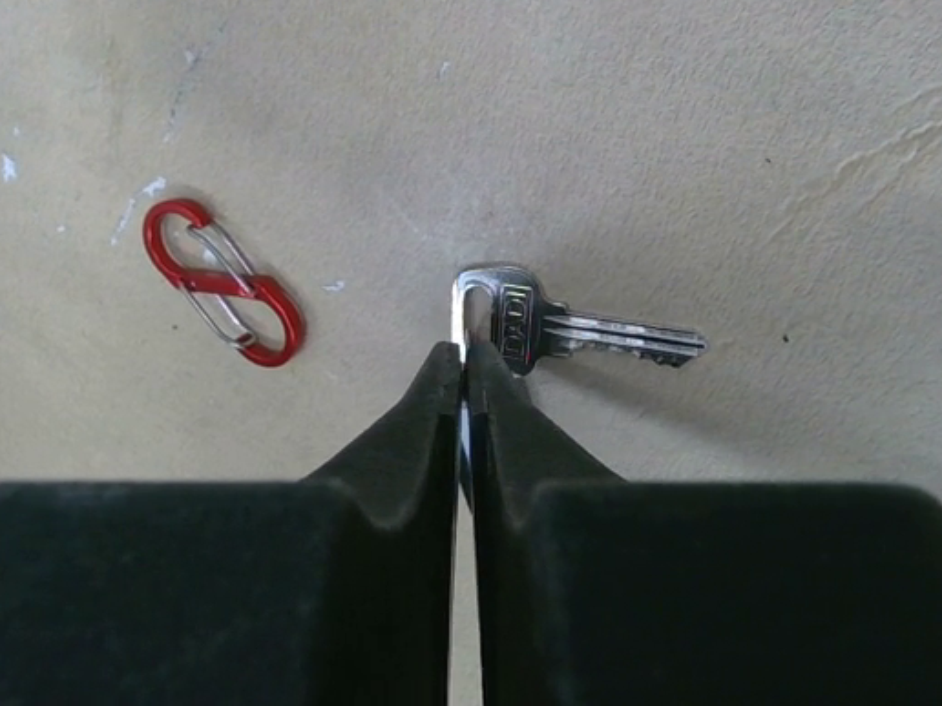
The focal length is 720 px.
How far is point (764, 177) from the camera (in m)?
0.126
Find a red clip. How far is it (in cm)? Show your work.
Position in the image: (241, 281)
Edge pixels: (149, 209), (292, 355)
Apparent size = sqrt((292 - 149)^2 + (355 - 209)^2) = 204 px
Actual size ≈ 5.1 cm
Distance = focal length * actual size / apparent size = 720 * 5.1 / 204 = 18.0 cm
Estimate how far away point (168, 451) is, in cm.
21.9
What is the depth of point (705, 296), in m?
0.138
